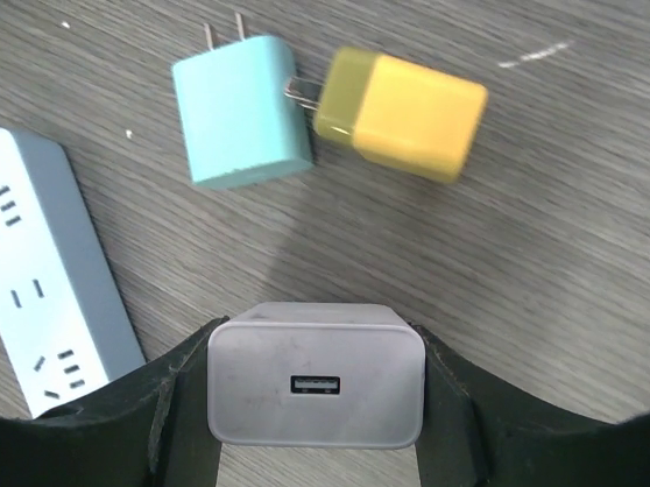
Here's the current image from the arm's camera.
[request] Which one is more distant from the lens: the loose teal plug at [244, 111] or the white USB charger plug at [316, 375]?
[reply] the loose teal plug
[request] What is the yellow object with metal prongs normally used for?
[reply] Charging devices from a wall outlet
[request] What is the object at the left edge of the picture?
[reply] A white and grey power strip
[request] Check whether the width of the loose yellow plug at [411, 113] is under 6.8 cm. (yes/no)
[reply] yes
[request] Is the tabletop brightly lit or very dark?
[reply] Brightly lit
